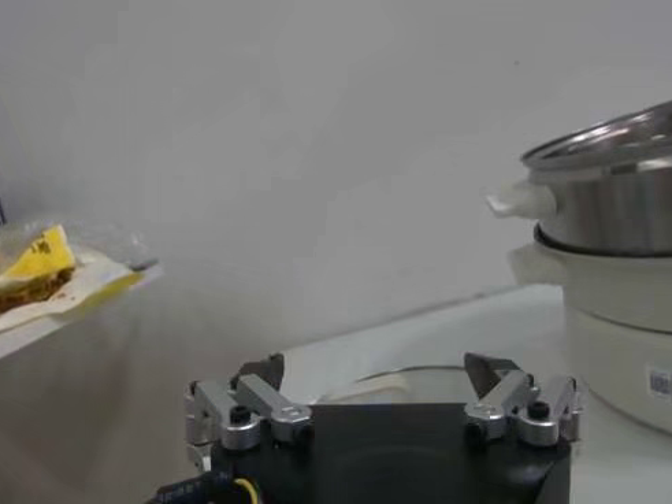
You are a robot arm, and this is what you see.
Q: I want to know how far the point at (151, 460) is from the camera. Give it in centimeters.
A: 86.5
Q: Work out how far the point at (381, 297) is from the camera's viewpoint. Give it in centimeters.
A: 73.0
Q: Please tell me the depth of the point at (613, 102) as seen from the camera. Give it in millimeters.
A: 617
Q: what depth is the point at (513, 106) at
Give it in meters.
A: 0.636
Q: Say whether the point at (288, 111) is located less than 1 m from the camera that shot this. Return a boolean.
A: True
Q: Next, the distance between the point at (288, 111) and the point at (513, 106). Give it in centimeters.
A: 33.0
